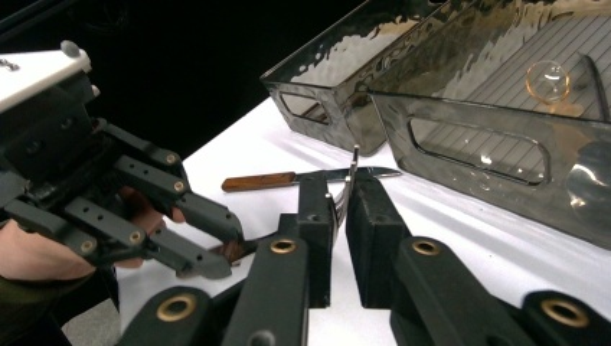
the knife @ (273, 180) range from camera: 31.9 centimeters
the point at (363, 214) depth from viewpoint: 7.9 centimeters
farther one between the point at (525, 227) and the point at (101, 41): the point at (101, 41)
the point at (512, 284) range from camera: 15.9 centimeters
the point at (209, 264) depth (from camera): 15.0 centimeters
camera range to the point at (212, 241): 30.5 centimeters
